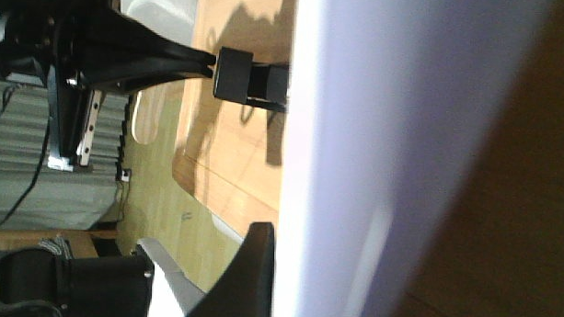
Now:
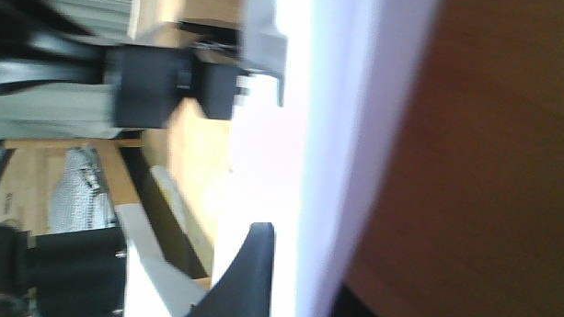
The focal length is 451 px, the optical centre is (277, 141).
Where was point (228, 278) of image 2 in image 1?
on the gripper
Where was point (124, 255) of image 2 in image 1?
[151, 275]
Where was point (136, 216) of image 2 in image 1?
[157, 244]
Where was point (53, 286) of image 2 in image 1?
[84, 301]
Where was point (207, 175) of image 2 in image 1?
[236, 182]
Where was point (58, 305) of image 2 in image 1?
out of view
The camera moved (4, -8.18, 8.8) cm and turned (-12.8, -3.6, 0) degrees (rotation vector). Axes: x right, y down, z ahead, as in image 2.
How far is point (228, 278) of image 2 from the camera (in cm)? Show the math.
Match in image 1: it moves with the camera, so can't triangulate
Estimated depth ~ 8.6 cm
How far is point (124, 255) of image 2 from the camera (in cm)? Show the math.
Match in image 1: (151, 275)
Lens distortion: small
Without the rotation = (151, 275) rotated by (12.8, 3.6, 0) degrees = (185, 169)
Disparity in y = 169 - 255 = -86 px
Pixels from centre = 169 - 141 = 28 px
Depth = (focal length * move down - pixels from centre * move ahead) / disparity = (451 * (-8.18) - 28 * 8.8) / (-86) = (-3689.18 - 246.4) / (-86) = -3935.58 / (-86) = 45.8 cm
